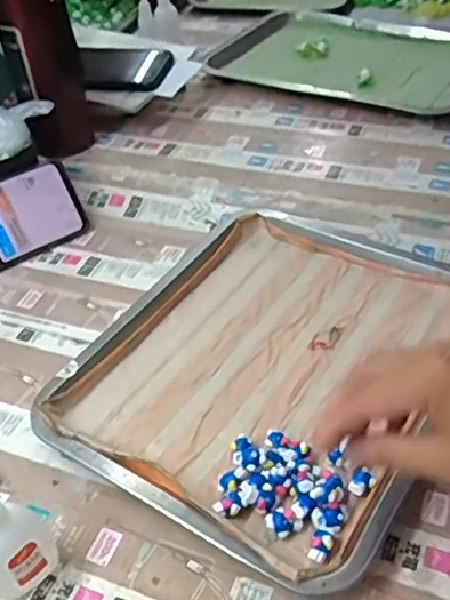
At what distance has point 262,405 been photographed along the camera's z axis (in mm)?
471

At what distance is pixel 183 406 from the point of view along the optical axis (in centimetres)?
47.8

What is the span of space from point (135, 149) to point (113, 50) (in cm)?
14.7

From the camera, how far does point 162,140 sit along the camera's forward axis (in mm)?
721

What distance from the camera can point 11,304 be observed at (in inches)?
22.71

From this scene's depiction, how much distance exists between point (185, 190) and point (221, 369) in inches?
9.10

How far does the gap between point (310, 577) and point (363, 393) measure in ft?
0.363

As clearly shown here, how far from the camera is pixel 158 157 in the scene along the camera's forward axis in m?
0.687

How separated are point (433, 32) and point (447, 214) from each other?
35.8 centimetres

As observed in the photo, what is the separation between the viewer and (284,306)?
0.547 m

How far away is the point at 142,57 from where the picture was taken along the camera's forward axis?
769 millimetres

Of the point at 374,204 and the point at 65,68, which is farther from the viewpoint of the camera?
the point at 65,68

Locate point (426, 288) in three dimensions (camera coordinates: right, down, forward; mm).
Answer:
(170, -9, 537)

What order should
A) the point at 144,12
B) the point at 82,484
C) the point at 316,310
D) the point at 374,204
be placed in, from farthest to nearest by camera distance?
the point at 144,12, the point at 374,204, the point at 316,310, the point at 82,484

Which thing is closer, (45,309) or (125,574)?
(125,574)

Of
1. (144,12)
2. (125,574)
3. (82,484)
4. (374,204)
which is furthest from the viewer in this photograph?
(144,12)

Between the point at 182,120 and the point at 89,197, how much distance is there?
15.7 cm

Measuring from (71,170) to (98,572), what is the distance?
441 mm

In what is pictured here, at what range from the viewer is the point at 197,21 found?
3.134ft

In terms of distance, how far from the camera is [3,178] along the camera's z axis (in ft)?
1.986

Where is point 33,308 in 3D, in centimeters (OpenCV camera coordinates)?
(-17.0, 0.7, 57.1)

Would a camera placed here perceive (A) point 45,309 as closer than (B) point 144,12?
Yes

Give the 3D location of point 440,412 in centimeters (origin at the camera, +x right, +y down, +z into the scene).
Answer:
(10.7, 5.6, 31.4)
